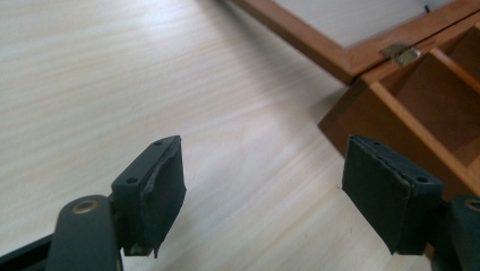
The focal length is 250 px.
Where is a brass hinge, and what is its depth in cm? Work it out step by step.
Position in the image: (402, 53)
Edges: (388, 46), (414, 59)
Size in the image = √((414 - 388)² + (59 - 46)²) = 29 px
Physical size ≈ 1.7 cm
Distance from the camera = focal length × physical size / size in the image = 250 × 1.7 / 29 = 14.7 cm
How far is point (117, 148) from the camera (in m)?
0.140
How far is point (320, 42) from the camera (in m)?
0.150
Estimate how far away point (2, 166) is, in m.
0.124
